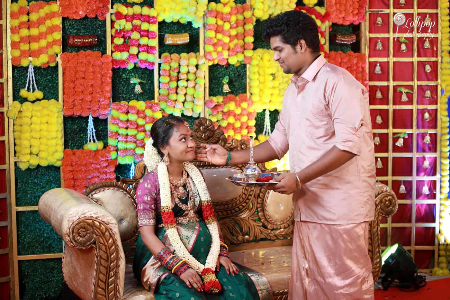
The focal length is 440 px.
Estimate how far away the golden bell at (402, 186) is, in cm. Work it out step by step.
Edges: (402, 181), (402, 193)
Physical size ≈ 14.8 cm
Size in pixels = 193 - 181 = 12 px
Depth = focal length × physical size / size in pixels = 440 × 14.8 / 12 = 542.7 cm
